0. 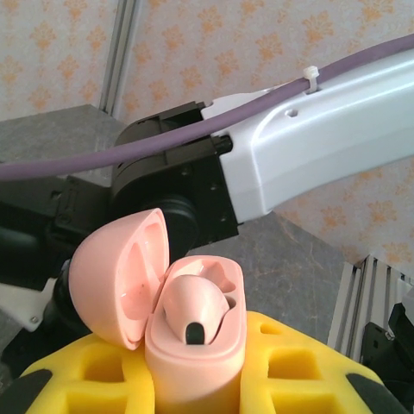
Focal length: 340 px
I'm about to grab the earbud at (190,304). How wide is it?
0.013m.
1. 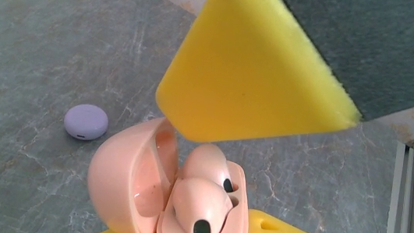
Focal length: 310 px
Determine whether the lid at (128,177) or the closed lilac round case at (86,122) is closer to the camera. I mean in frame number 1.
The lid.
